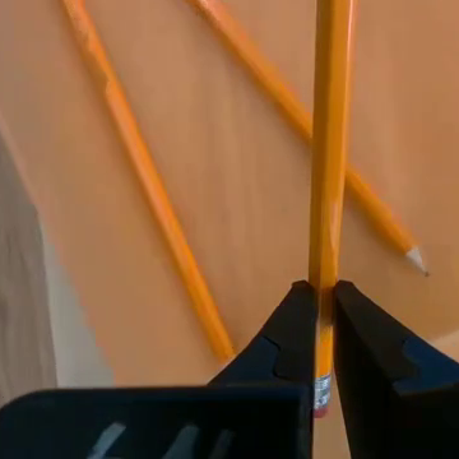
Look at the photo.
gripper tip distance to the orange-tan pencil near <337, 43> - 6.2cm
